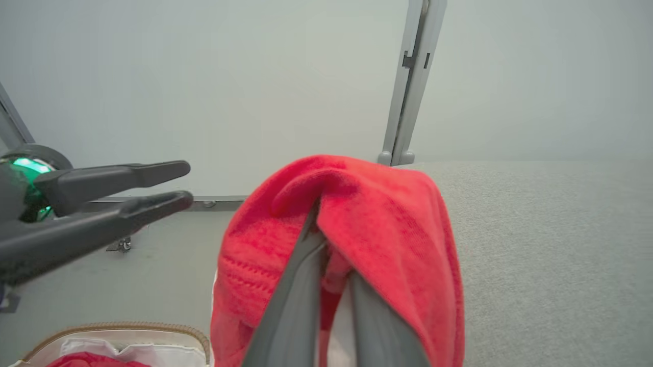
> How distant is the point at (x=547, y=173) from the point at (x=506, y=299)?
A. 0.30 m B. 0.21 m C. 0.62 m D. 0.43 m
A
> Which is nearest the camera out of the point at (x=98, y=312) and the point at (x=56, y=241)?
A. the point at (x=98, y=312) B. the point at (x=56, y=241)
B
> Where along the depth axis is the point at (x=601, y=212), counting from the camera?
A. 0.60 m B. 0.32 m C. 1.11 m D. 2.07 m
B
